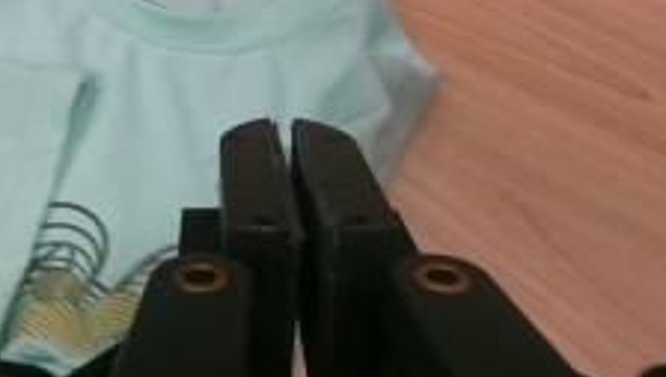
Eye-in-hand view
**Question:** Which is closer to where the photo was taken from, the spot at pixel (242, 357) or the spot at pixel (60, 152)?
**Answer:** the spot at pixel (242, 357)

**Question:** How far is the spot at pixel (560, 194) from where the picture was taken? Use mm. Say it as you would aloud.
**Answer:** two hundred thirteen millimetres

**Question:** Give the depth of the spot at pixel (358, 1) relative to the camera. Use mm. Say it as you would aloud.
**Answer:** two hundred thirteen millimetres

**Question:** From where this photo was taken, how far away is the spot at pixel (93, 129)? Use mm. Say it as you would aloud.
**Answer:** two hundred six millimetres

